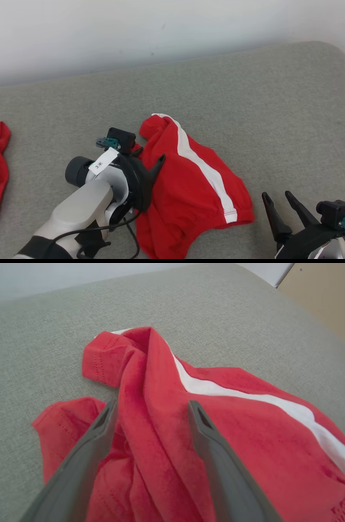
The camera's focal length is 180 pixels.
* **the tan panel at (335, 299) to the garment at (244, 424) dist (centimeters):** 124.3
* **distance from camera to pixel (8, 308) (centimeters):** 18.5
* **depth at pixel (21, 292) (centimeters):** 30.0
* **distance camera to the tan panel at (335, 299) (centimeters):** 93.8
